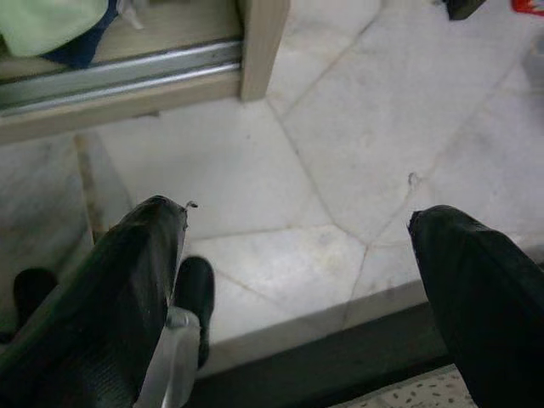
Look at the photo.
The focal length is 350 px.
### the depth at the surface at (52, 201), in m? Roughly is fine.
0.60 meters

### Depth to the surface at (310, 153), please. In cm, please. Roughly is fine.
67 centimeters

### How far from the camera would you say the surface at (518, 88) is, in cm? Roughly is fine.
77 centimeters

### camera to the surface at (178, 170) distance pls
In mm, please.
630 millimeters

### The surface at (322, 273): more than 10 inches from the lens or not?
Yes

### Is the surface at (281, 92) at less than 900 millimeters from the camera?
Yes

